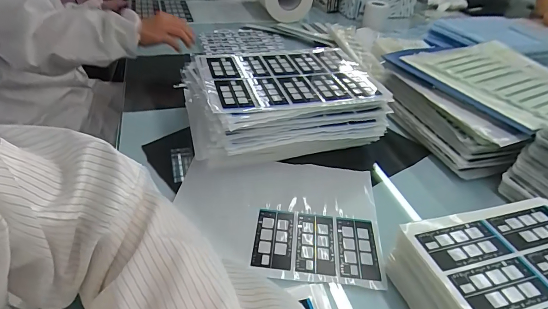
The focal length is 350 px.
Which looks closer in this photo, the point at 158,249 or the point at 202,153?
the point at 158,249

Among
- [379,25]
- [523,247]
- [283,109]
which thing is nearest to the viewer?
[523,247]

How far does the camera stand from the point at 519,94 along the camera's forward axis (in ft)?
1.82

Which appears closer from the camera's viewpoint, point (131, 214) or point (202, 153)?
point (131, 214)

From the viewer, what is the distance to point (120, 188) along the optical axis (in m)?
0.26

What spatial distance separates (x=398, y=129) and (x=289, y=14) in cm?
63.9

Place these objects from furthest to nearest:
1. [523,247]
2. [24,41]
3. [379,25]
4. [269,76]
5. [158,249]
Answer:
[379,25] → [24,41] → [269,76] → [523,247] → [158,249]

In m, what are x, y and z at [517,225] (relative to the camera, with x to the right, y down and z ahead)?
(0.271, 0.079, 0.390)

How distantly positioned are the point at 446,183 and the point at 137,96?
729 mm

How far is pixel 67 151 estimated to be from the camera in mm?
273

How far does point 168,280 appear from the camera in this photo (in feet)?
0.78

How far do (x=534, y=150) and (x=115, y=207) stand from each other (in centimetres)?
53.2

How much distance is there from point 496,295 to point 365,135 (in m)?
0.29

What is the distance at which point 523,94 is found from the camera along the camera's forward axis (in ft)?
1.83

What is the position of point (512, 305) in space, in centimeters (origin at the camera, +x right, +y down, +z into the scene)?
(21.1, 13.4, 31.0)

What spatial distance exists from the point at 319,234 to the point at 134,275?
25.5 centimetres

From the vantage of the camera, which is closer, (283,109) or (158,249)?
(158,249)

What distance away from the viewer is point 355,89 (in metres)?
0.56

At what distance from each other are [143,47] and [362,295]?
26.31 inches

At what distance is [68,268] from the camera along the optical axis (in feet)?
0.86

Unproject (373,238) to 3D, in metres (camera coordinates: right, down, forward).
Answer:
(0.124, 0.105, 0.437)

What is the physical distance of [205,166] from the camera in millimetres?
518

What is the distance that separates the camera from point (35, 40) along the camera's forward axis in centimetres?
69.8
